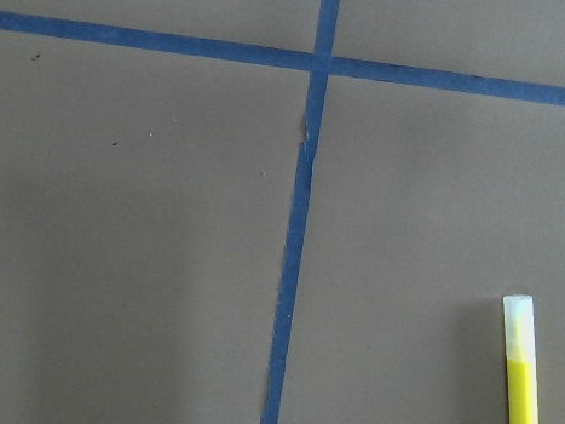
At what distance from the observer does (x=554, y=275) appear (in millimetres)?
328

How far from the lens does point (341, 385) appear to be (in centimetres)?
32.8

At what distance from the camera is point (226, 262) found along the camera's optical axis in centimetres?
32.3

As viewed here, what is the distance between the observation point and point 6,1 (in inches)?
12.30

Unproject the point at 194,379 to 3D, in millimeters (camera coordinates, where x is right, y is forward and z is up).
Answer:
(-52, 326, -98)

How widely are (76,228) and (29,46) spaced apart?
4.17 inches

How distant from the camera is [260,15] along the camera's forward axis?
12.47 inches

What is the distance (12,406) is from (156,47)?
0.225m

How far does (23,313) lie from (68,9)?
6.92 inches

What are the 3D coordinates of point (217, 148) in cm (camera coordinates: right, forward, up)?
(-3.7, 32.0, 3.6)

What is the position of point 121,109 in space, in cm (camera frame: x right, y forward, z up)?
(-9.2, 31.7, 5.8)

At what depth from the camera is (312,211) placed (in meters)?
0.323

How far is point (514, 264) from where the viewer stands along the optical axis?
327mm

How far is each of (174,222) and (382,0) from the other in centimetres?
17.2

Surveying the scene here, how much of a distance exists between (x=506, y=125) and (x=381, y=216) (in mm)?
87

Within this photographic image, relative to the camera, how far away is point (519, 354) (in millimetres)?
317

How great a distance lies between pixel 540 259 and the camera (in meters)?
0.327

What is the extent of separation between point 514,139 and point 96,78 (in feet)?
0.790
